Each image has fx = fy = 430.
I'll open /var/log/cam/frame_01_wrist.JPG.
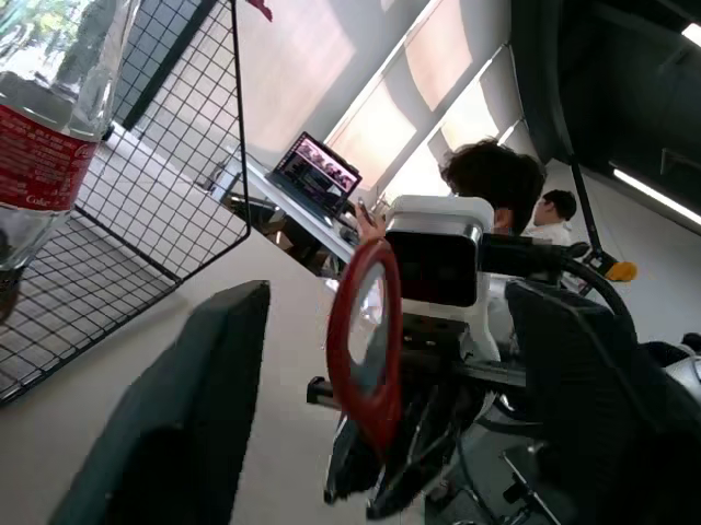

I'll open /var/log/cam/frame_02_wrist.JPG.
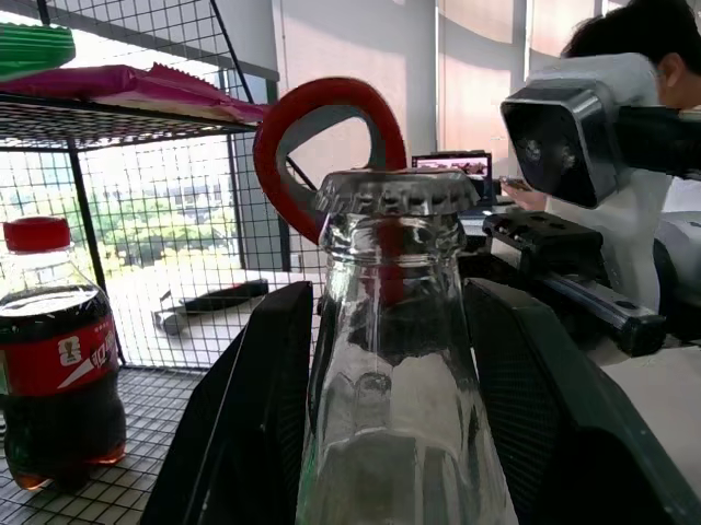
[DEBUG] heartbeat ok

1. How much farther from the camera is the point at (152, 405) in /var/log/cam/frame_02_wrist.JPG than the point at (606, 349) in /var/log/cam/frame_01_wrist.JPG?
26.2 centimetres
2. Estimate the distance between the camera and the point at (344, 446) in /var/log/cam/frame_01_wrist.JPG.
12.4 centimetres
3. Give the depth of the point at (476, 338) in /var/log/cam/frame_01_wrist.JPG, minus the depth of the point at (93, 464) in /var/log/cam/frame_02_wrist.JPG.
-5.9 centimetres
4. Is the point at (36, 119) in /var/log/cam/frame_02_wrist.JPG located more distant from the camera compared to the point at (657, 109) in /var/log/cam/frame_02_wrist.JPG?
yes
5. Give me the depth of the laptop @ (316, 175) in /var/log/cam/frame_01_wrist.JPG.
157.3 centimetres
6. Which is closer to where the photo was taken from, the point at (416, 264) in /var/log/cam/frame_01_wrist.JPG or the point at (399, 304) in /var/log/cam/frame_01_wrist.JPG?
the point at (399, 304) in /var/log/cam/frame_01_wrist.JPG
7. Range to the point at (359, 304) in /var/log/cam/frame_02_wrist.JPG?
9.1 centimetres
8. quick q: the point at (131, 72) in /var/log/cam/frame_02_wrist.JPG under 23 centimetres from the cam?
yes
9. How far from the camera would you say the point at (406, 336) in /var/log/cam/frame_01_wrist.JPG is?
18.9 centimetres
